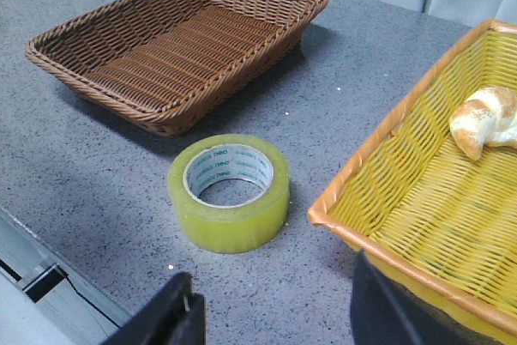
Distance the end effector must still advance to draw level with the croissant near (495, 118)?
around 325mm
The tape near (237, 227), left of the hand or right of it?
left
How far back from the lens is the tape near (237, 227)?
around 354mm
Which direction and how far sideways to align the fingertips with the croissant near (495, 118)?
right: 223mm
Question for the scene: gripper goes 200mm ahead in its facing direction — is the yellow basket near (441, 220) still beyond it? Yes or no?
yes
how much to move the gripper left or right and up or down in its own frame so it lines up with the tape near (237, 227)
left: 29mm, then down: 88mm
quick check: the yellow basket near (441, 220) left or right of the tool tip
right
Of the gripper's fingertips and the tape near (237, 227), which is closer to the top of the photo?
the tape near (237, 227)
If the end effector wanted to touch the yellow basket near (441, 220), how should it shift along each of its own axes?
right: 155mm, then down: 96mm, then forward: 254mm
